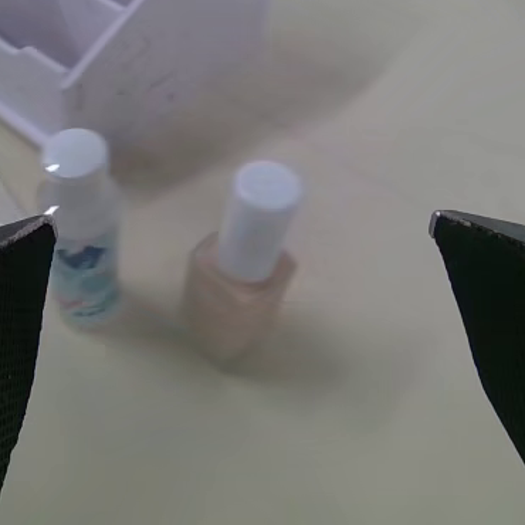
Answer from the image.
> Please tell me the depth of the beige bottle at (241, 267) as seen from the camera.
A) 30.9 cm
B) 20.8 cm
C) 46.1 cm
B
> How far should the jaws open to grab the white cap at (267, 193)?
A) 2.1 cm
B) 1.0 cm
A
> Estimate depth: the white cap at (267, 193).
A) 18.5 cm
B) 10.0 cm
A
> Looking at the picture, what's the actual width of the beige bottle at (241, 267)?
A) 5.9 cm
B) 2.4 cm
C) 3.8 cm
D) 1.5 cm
C
